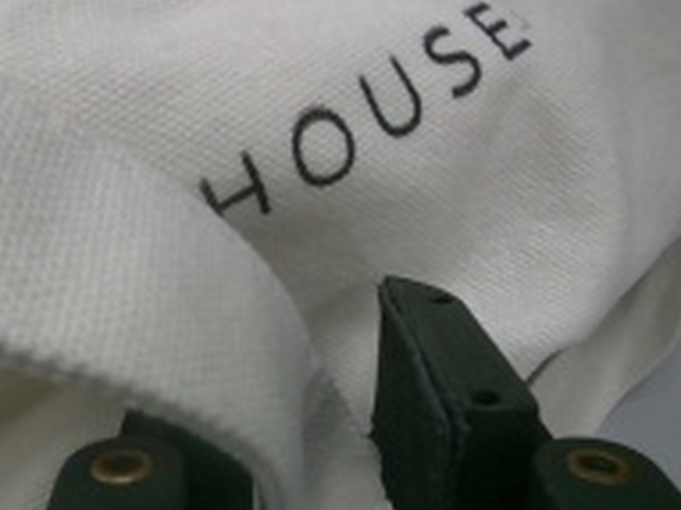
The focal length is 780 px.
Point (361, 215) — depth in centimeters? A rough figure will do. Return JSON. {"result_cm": 11}
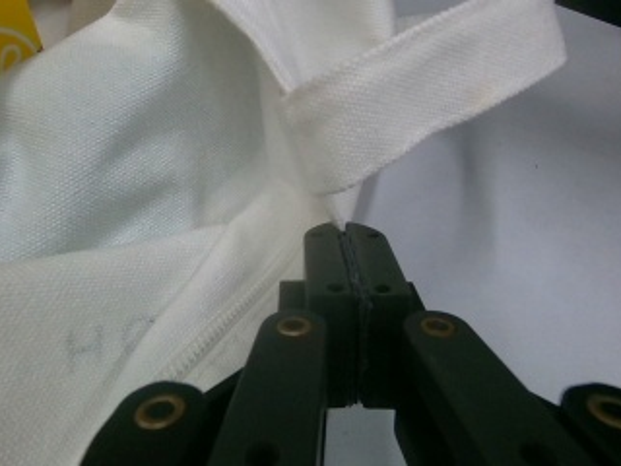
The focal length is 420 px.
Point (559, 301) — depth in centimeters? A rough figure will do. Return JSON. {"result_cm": 15}
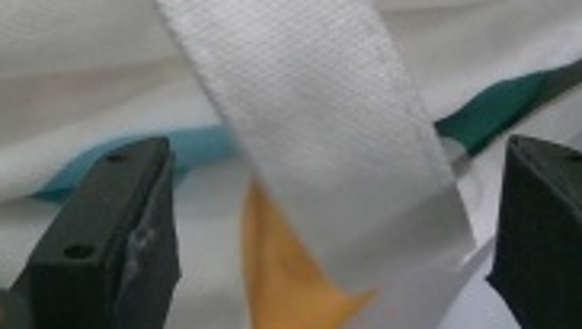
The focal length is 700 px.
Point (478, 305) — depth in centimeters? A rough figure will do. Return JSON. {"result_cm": 22}
